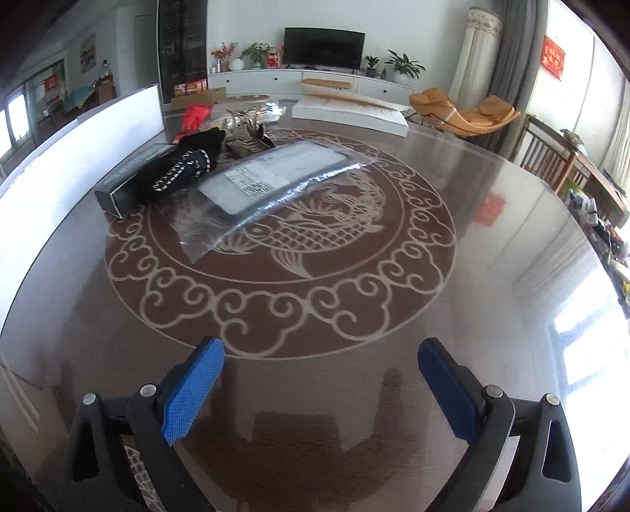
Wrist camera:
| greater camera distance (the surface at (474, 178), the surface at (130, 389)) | the surface at (474, 178) |
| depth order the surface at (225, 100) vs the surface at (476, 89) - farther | the surface at (225, 100) |
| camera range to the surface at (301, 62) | 2.01 m |
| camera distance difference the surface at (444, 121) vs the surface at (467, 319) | 1.30 m |
